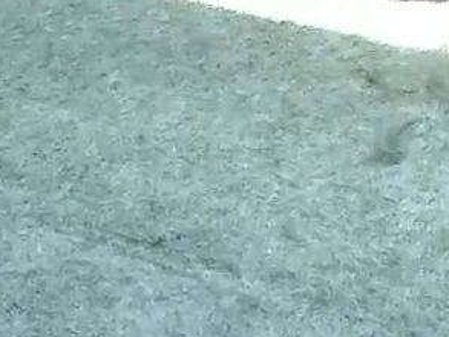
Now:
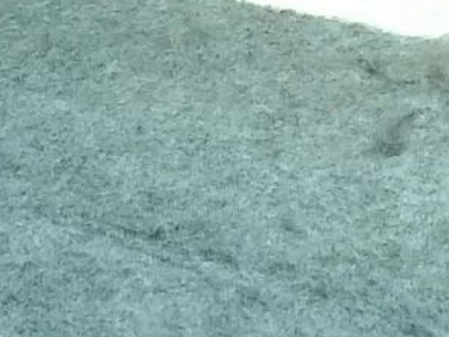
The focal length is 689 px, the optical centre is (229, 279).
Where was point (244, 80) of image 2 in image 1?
[245, 89]
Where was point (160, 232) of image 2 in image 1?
[161, 240]
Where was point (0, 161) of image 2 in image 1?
[3, 170]
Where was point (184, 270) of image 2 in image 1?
[186, 278]
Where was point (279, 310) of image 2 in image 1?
[280, 317]
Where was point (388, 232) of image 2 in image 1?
[387, 240]
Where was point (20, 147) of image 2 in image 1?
[23, 156]
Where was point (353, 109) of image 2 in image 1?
[353, 118]
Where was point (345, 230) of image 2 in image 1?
[345, 239]
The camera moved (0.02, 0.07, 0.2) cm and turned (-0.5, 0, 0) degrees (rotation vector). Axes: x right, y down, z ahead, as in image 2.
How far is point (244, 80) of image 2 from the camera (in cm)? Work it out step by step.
Match in image 1: (245, 89)
Lens distortion: small
With the camera's turn undone = (245, 89) rotated by (0.5, 0, 0) degrees = (245, 83)
Parallax in y = 83 - 80 = 3 px, too small to triangulate
Depth by eye ~ 28.9 cm
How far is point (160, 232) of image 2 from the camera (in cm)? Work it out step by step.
Match in image 1: (161, 240)
Lens distortion: small
With the camera's turn undone = (161, 240) rotated by (0.5, 0, 0) degrees = (161, 234)
Parallax in y = 234 - 232 = 2 px, too small to triangulate
Depth by eye ~ 24.6 cm
